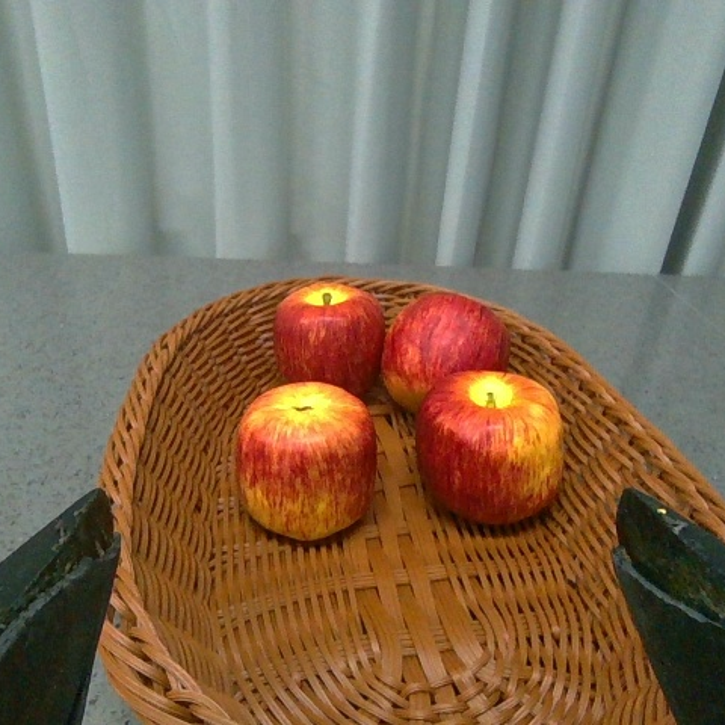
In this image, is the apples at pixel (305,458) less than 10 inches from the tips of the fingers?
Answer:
Yep
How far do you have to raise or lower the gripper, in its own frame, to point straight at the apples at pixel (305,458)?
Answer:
3.4 inches down
